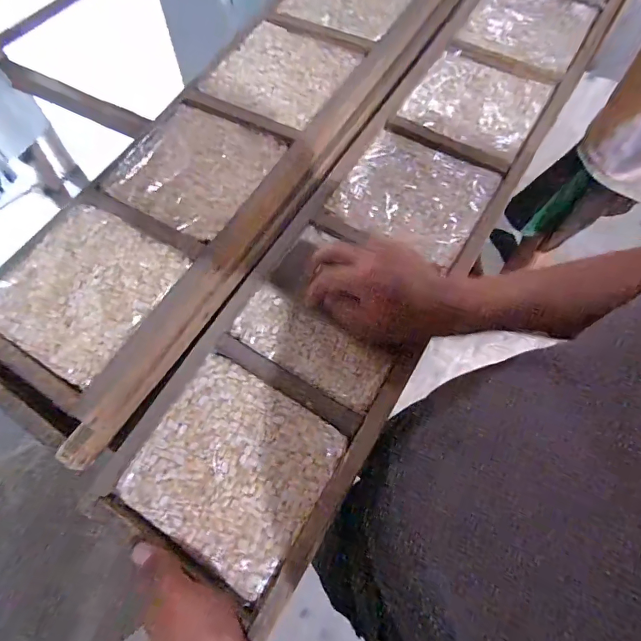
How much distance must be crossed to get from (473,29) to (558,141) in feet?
5.239

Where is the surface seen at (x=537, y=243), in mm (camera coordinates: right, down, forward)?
(600, -212, 1210)

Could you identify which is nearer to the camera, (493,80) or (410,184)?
(410,184)

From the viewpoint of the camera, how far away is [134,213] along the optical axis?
17.77 inches

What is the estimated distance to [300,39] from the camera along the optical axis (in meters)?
0.587

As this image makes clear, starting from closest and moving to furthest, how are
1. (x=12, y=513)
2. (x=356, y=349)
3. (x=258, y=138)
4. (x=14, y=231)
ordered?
(x=356, y=349) → (x=258, y=138) → (x=12, y=513) → (x=14, y=231)

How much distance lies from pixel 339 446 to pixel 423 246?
25.8 cm

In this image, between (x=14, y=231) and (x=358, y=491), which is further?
(x=14, y=231)

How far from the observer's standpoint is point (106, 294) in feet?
1.347

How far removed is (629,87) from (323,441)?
0.956 metres

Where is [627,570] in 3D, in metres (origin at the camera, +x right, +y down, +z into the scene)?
(0.234, 0.193, 0.334)

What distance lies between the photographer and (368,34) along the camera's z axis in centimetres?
58.9

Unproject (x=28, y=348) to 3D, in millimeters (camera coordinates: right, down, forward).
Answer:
(-284, 28, 377)

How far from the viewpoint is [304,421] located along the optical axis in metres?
0.416

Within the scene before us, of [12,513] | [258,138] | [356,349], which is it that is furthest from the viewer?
[12,513]

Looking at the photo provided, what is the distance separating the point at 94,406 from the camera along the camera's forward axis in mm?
355

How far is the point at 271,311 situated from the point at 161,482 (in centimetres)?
21.2

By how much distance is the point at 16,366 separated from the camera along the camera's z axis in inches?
14.47

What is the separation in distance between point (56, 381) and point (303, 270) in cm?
28.1

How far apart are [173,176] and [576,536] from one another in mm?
540

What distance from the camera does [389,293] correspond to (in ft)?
1.547

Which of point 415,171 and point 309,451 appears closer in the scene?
point 309,451

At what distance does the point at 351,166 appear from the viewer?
1.843 ft
